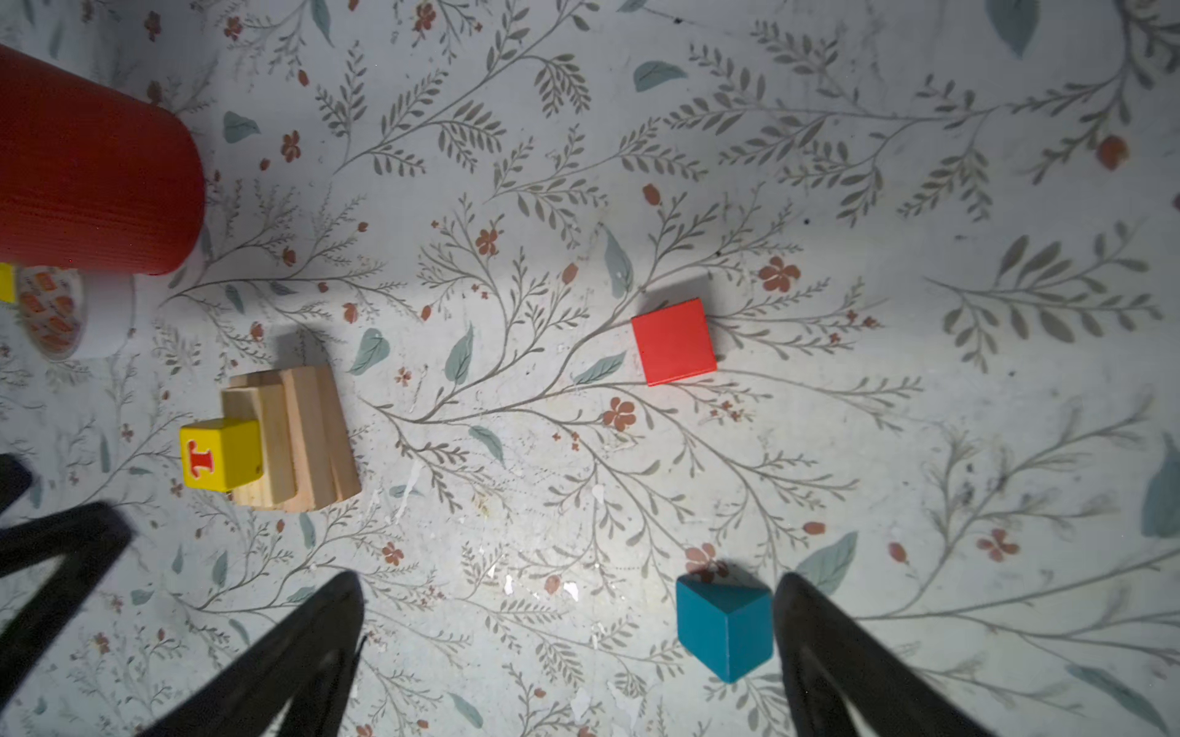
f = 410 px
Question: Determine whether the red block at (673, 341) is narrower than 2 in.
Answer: Yes.

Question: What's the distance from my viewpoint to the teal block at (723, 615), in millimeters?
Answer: 175 mm.

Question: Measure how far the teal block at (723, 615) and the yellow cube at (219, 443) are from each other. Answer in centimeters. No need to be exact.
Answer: 24 cm.

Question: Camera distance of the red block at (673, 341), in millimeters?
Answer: 176 mm.

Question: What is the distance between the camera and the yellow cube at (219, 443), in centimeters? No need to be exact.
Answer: 20 cm.

